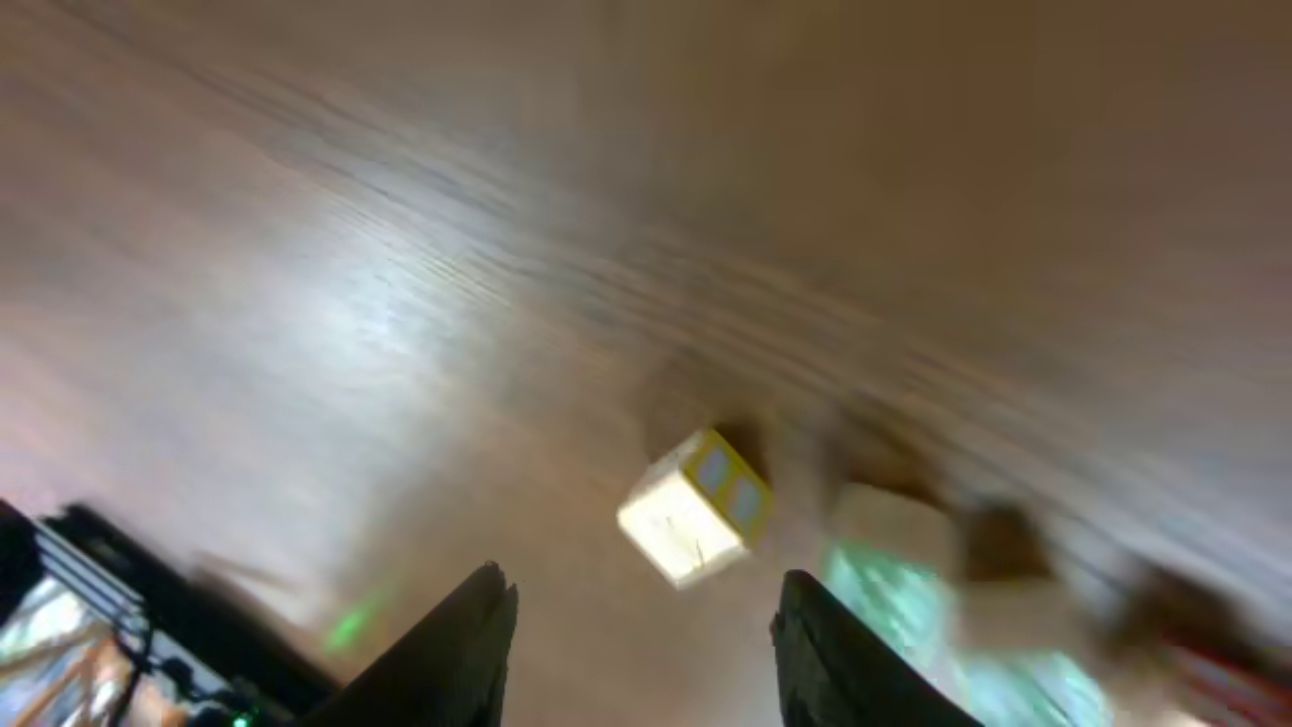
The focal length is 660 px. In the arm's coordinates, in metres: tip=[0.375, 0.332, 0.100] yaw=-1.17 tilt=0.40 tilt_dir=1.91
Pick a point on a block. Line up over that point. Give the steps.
Block: pixel (693, 513)
Spot straight below the gripper: (792, 346)
Error right in the picture ≈ -0.018 m
Error up in the picture ≈ -0.046 m
Picture right, in the arm's axes = (cos(yaw), sin(yaw)) = (cos(-1.17), sin(-1.17)) = (0.390, -0.921)
Picture up, in the arm's axes = (-sin(yaw), cos(yaw)) = (0.921, 0.390)
Move = error right · picture right + error up · picture up = -0.018 · (0.390, -0.921) + (-0.046) · (0.921, 0.390) = (-0.049, -0.001) m
Target = tip + move = (0.375, 0.332) + (-0.049, -0.001) = (0.326, 0.331) m
Distance to move = √((-0.049)² + (-0.001)²) = 0.049 m
Lined up to begin with (within 0.02 m)? 0.049 ≥ 0.02, so no
